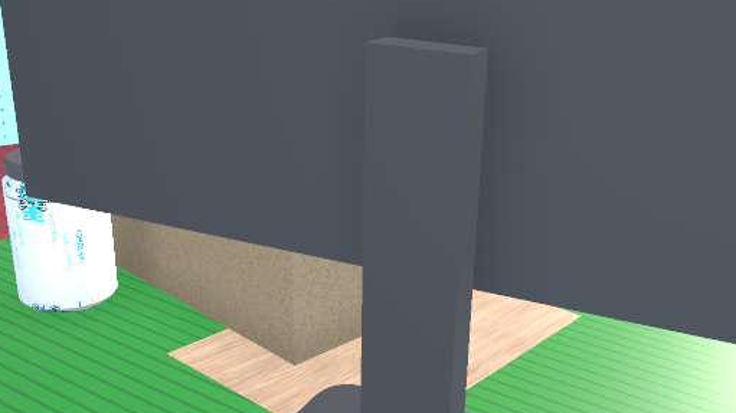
| depth at the monitor seen at (568,140) | 41.1 centimeters |
| the spot at pixel (79,277)/the spot at pixel (137,84) farther from lens | the spot at pixel (79,277) |
| closer to camera (the spot at pixel (313,55) vs the spot at pixel (174,239)) | the spot at pixel (313,55) |
| farther one between the spot at pixel (22,143) and the jar seen at (56,248) | the jar seen at (56,248) |
| 3D dist the monitor seen at (568,140) to the spot at pixel (59,199) | 34.5 centimeters |
| estimated depth of the spot at pixel (59,199) | 58.1 centimeters |
